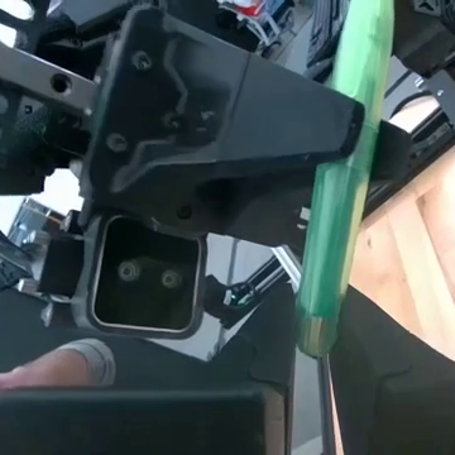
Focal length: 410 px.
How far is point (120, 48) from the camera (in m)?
0.114
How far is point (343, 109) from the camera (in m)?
0.087
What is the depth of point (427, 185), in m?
0.567
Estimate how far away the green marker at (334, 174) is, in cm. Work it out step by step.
True size ≈ 1.1 cm
Endpoints: (317, 172), (368, 180)
Apparent size = sqrt((368 - 317)^2 + (180 - 172)^2) = 52 px
Distance = focal length * true size / apparent size = 410 * 1.1 / 52 = 8.7 cm
